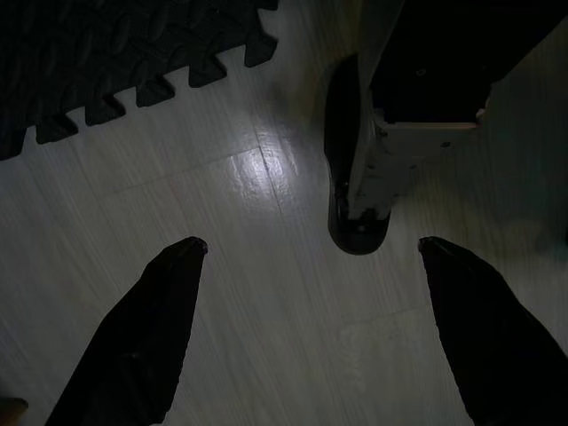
- Can you tell how far the surface at (51, 350) is from the camera?
- 51.0 centimeters
- Can you tell how far the surface at (123, 56) is from the camera?
- 35.0 centimeters
- Can you tell how far the surface at (275, 17) is from the camera?
- 35.9 centimeters
- Can you tell how far the surface at (386, 148) is from the camera?
- 19.3 centimeters
- Can you tell how far the surface at (392, 169) is from the camera?
- 21.8 centimeters
- Can you tell how far the surface at (232, 168) is from the camera?
- 42.8 centimeters
